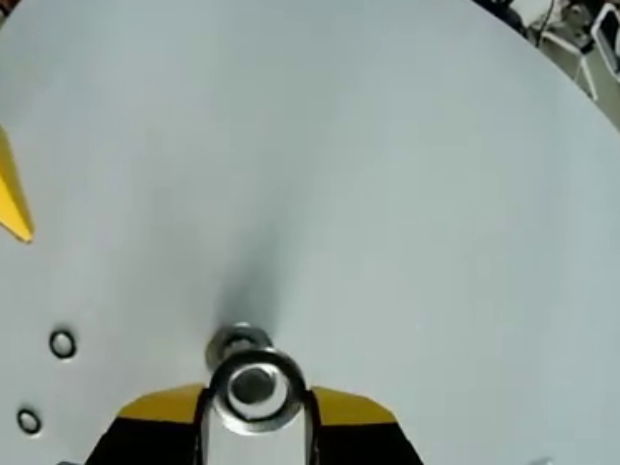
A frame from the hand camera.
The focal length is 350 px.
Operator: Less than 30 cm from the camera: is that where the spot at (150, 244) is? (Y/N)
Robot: Y
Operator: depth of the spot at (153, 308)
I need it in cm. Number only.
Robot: 17.2
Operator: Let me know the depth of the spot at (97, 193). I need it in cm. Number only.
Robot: 17.1
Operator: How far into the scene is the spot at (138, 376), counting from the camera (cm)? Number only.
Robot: 16.4
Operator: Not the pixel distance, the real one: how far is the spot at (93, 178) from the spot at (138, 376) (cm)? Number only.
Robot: 11.6
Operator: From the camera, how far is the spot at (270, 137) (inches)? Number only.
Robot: 8.0
